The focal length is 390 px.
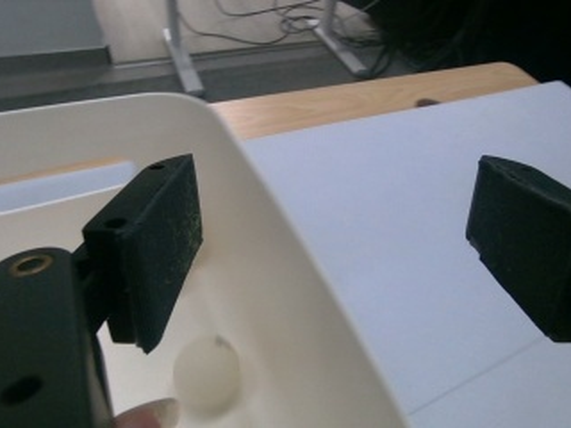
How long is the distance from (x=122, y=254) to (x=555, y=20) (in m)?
1.64

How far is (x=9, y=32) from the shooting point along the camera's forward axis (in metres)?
1.50

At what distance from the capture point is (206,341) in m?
0.28

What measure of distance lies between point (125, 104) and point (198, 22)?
6.828ft

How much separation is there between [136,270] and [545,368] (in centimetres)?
33.3

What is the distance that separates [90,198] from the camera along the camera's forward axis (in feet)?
0.79

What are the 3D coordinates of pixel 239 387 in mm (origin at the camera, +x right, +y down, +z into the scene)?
(-29, 114, 256)

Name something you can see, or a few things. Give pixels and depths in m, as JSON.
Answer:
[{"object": "small white ball", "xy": [209, 373], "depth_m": 0.261}, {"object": "basket", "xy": [289, 259], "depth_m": 0.178}]

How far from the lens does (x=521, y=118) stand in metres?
0.52

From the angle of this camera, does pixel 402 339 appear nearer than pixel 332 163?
Yes

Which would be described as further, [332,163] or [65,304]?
[332,163]

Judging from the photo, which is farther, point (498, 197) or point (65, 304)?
point (498, 197)

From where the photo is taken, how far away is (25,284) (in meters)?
0.07

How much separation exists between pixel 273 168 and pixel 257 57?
1649 millimetres

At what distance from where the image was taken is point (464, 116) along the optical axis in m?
0.51

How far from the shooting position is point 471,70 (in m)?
0.64

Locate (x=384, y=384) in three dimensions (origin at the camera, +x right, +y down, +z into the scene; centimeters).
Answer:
(3.3, 5.7, 12.8)

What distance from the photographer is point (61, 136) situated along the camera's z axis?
212 mm
